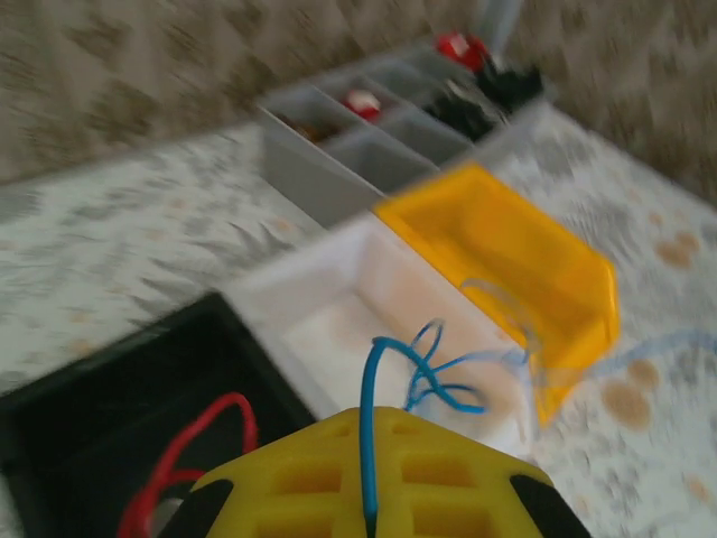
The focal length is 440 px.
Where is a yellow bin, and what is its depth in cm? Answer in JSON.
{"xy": [472, 226], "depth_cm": 39.7}
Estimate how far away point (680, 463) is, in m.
0.315
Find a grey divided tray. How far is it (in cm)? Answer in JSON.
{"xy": [334, 178], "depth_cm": 35.3}
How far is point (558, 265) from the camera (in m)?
0.349
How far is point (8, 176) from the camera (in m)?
0.396
